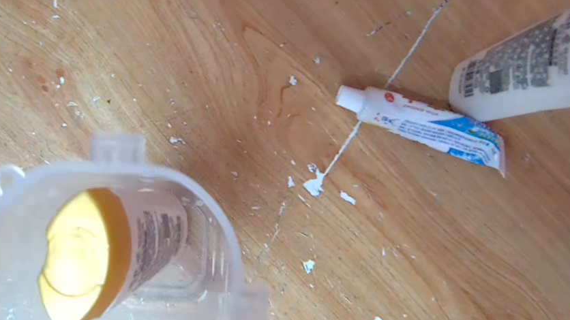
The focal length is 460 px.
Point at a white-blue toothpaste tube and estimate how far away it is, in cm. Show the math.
Pixel: (445, 131)
Edges: (338, 90), (503, 153)
Size in the image = √((503 − 338)² + (153 − 90)²) = 177 px
Real size ≈ 9.6 cm
Distance = focal length × real size ÷ size in the image = 460 × 9.6 ÷ 177 = 24.9 cm
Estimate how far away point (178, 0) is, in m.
0.27
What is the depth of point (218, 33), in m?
0.27
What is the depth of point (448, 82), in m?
0.27
